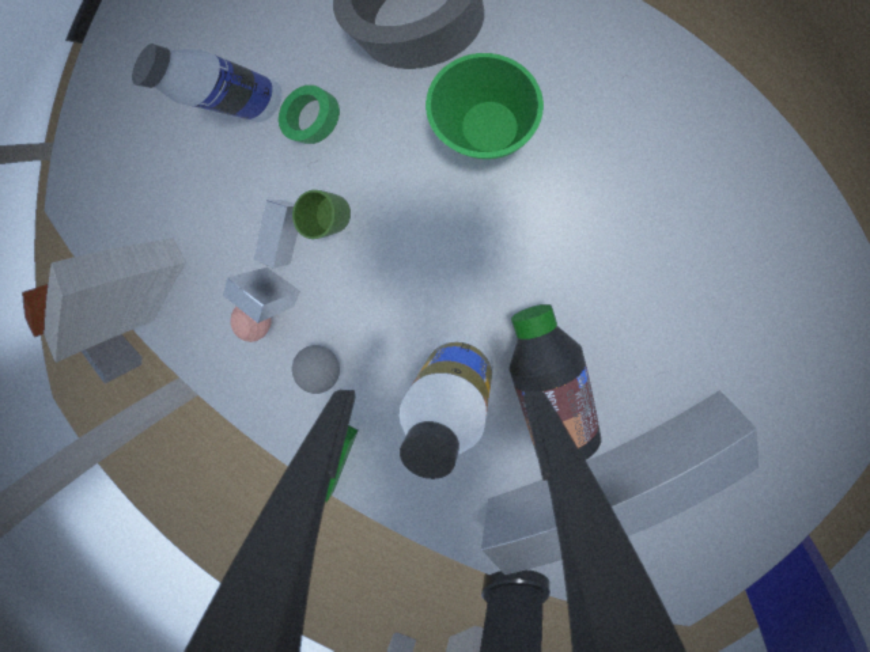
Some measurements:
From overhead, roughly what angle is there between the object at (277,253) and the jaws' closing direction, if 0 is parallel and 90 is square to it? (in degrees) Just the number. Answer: 70
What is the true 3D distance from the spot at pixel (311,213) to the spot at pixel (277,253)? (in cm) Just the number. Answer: 4.3
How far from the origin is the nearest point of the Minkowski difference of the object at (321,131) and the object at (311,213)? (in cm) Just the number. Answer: 4.6
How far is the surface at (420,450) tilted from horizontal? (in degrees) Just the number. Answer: 0
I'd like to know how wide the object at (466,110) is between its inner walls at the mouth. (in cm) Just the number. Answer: 6.2
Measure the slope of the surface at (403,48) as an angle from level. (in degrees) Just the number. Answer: 88
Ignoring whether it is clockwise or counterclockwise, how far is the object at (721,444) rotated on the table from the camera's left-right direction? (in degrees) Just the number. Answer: 33
